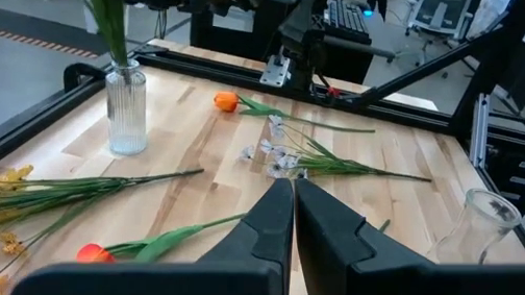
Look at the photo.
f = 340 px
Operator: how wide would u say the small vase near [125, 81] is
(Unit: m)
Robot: 0.049
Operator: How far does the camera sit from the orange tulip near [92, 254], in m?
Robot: 0.317
